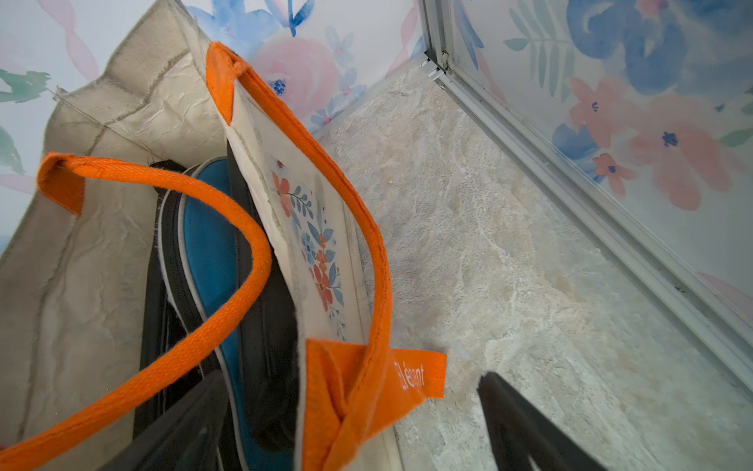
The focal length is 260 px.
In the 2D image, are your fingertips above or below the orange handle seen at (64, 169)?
below
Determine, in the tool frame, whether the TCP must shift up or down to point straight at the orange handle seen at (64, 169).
up
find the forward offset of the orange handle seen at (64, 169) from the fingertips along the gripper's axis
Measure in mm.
approx. 137 mm
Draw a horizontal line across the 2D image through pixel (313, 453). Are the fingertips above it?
yes
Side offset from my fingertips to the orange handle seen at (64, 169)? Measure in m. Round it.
0.23 m to the left
